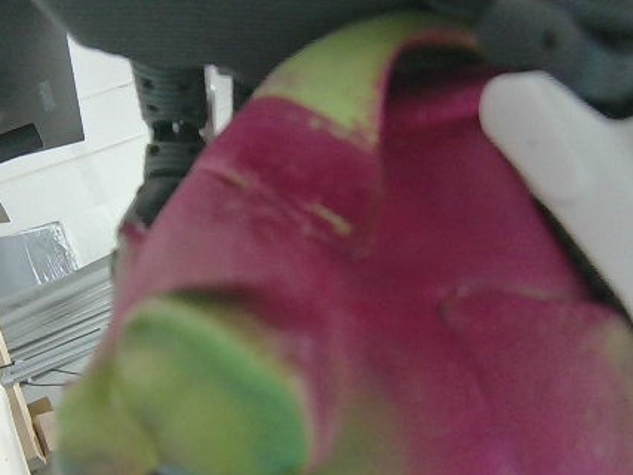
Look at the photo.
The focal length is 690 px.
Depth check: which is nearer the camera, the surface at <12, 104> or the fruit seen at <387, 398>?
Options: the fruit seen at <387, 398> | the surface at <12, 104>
the fruit seen at <387, 398>
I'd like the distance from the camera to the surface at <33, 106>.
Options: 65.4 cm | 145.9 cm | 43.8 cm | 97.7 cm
97.7 cm
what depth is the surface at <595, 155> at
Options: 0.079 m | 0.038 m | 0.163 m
0.079 m
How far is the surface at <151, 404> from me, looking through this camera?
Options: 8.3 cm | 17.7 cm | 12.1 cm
8.3 cm
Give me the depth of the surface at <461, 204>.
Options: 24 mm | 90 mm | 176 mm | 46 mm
90 mm
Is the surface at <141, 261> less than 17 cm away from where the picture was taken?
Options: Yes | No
Yes
